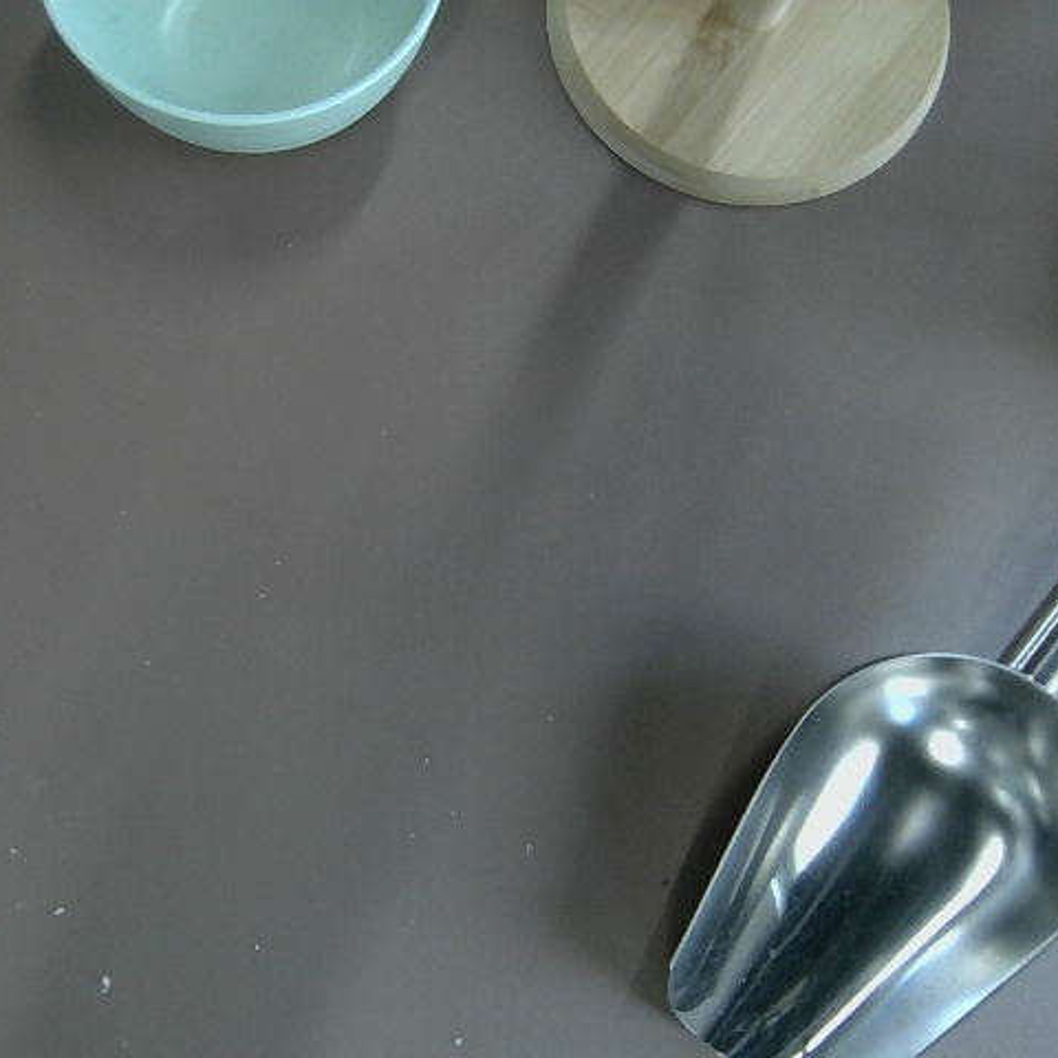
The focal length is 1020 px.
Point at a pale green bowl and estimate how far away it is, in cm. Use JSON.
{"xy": [228, 76], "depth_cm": 37.1}
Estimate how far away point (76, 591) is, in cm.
34.3
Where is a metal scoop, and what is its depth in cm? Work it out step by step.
Position in the image: (913, 849)
Endpoints: (823, 695), (1039, 951)
Apparent span = sqrt((1039 - 823)**2 + (951 - 695)**2) = 335 px
True span ~ 10.0 cm
Depth = focal length * true span / apparent span = 1020 * 10.0 / 335 = 30.4 cm
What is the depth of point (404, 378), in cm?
35.8
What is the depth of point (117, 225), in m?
0.366
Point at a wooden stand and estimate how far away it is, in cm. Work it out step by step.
Position in the image: (737, 100)
Endpoints: (574, 102), (931, 102)
Apparent span = 931 - 574 = 357 px
True span ~ 13.0 cm
Depth = focal length * true span / apparent span = 1020 * 13.0 / 357 = 37.1 cm
